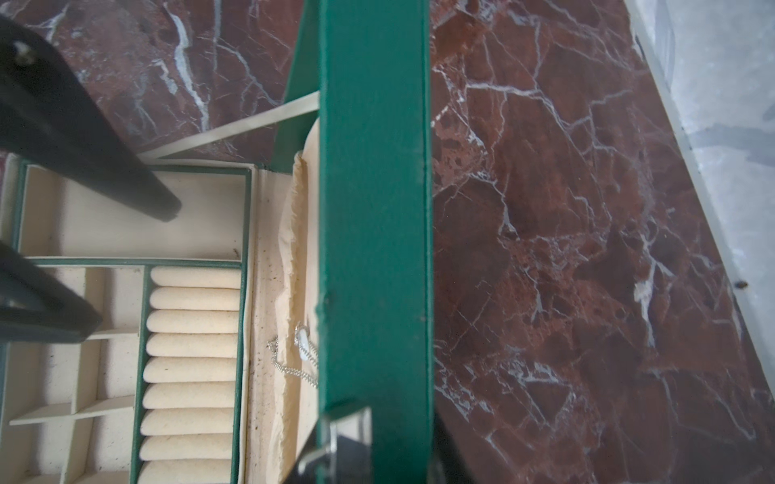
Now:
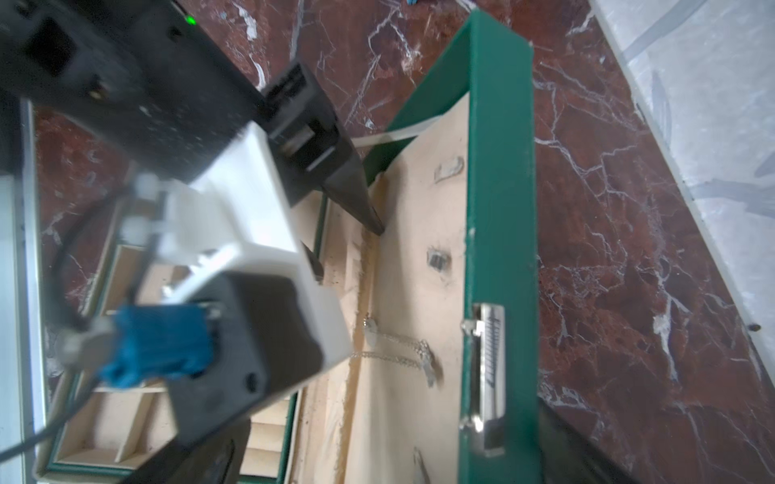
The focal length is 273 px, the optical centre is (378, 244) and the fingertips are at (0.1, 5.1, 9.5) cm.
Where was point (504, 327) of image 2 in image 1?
[371, 427]
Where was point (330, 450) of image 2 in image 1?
[276, 461]
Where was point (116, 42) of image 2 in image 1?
out of view
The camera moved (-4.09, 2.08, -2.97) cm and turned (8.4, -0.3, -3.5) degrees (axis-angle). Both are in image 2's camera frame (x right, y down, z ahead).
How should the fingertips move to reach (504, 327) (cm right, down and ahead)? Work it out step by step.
In image 1: (371, 427)
Lens distortion: small
Corrected for the turn = (371, 427) rotated by (-8.4, 0.3, 3.5) degrees = (358, 491)
Parallax in y = 491 − 327 = 164 px
Pixels from centre = 491 − 244 = 247 px
Depth = (focal length × move down − pixels from centre × move ahead) / parallax = (273 × 2.08 − 247 × (-2.97)) / 164 = (567.84 − (-733.59)) / 164 = 1301.43 / 164 = 7.9 cm
Right of the camera = (x − centre x) × depth / focal length = (504 − 378) × 7.9 / 273 = 3.6 cm
Down from the camera = (y − centre y) × depth / focal length = (327 − 244) × 7.9 / 273 = 2.4 cm
Offset = (right, down, depth) − fingertips = (3.6, 2.4, 7.9) − (0.1, 5.1, 9.5) = (3.5, -2.7, -1.6) cm
Would the fingertips close on that exact spot? no
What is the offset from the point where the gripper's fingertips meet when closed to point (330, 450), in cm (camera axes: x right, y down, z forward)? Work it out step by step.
In image 1: (276, 461)
Lens distortion: small
Corrected for the turn = (276, 461) rotated by (-8.4, 0.3, 3.5) degrees = (247, 527)
Parallax in x = 247 − 330 = -83 px
Pixels from centre = 247 − 378 = -131 px
Depth = (focal length × move right − pixels from centre × move ahead) / parallax = (273 × (-4.09) − (-131) × (-2.97)) / (-83) = (-1116.57 − 389.07) / (-83) = -1505.64 / (-83) = 18.1 cm
Right of the camera ≈ -3.2 cm
Down from the camera ≈ 12.8 cm
Offset = (right, down, depth) − fingertips = (-3.2, 12.8, 18.1) − (0.1, 5.1, 9.5) = (-3.3, 7.7, 8.6) cm
Would the fingertips close on that exact spot? no
